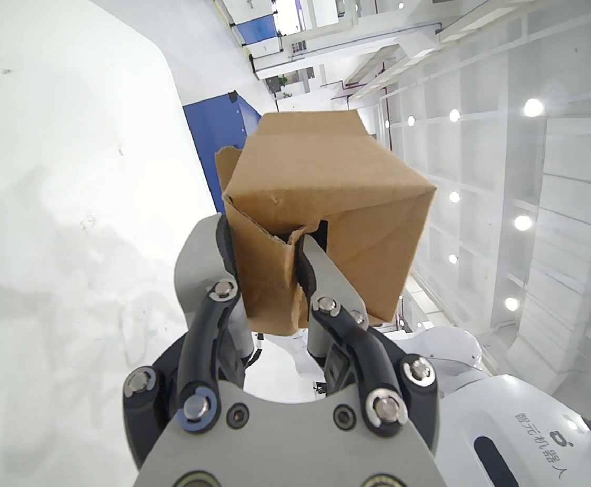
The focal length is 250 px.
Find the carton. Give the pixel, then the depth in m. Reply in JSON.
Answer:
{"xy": [330, 183], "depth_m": 0.115}

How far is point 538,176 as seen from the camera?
11.079ft

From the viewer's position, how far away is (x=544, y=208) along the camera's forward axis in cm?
329.8

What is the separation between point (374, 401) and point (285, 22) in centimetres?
675.2

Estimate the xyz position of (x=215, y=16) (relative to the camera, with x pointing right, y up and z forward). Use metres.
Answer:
(-1.248, 3.557, 3.685)

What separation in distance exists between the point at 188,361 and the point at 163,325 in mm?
374

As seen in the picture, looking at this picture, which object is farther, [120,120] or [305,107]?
[305,107]

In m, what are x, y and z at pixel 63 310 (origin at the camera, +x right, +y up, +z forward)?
(-0.231, -0.067, 0.234)

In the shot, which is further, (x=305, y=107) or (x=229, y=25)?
(x=305, y=107)

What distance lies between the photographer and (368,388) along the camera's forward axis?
6.4cm

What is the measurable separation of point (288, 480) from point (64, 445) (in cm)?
29.5

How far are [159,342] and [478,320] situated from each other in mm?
6074

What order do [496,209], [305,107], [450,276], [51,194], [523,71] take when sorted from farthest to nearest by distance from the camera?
[305,107]
[450,276]
[496,209]
[523,71]
[51,194]

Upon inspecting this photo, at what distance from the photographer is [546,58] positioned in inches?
109.62

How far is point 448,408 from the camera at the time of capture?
1.172 ft

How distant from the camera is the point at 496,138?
3.797 m

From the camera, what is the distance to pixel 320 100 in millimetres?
6662

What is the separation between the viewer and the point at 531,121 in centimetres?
322.4
